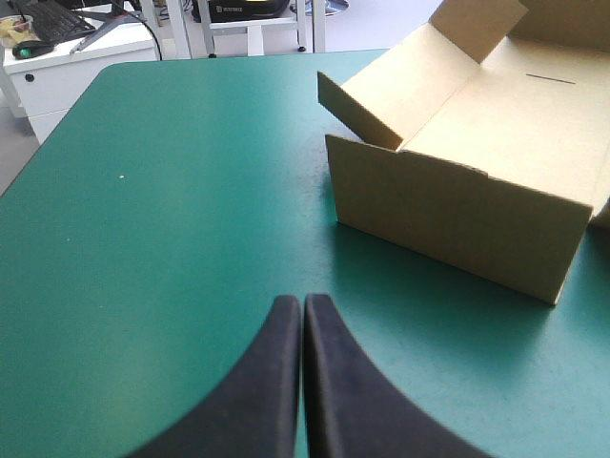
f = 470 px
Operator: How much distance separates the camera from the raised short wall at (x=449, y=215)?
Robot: The z-distance from the camera to the raised short wall at (x=449, y=215) is 33.1 cm.
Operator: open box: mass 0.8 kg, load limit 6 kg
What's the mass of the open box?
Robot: The open box has a mass of 0.8 kg.
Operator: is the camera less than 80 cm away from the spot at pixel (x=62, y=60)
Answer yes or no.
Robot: no
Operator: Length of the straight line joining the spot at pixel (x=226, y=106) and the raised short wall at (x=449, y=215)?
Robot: In the real scene, the spot at pixel (x=226, y=106) and the raised short wall at (x=449, y=215) are separated by 34.0 cm, point to point.
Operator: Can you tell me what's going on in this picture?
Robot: An open brown cardboard box sits on the right side of a green tabletop, with a dark gripper part at the bottom edge and a white table holding some equipment in the background.
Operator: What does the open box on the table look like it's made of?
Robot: It looks like it's made of cardboard.
